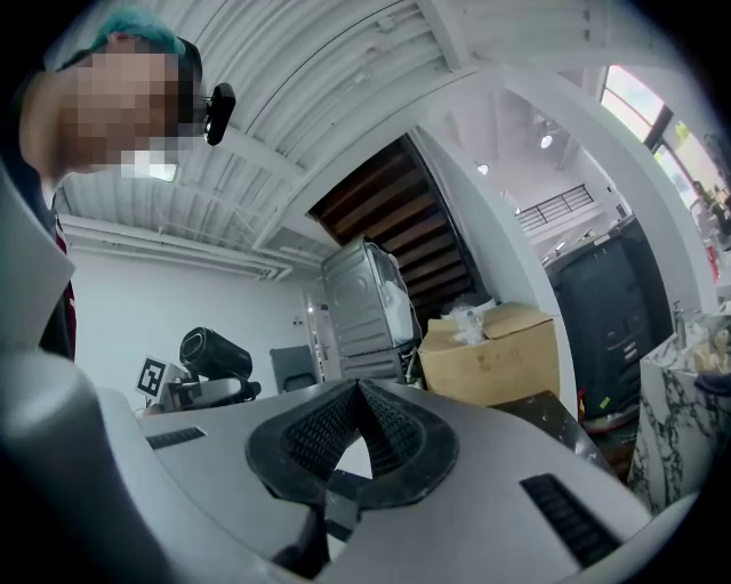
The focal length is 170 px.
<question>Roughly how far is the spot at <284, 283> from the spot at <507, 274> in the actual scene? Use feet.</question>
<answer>~9.9 feet</answer>
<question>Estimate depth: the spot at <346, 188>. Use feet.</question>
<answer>~5.6 feet</answer>
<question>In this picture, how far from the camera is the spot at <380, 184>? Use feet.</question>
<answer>~5.4 feet</answer>
